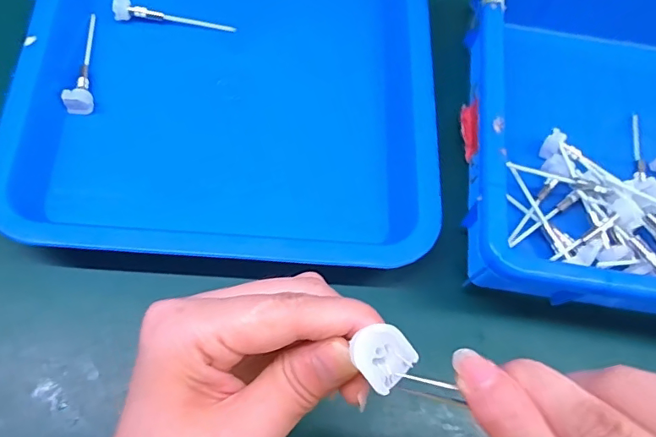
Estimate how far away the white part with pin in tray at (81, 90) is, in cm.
33.6
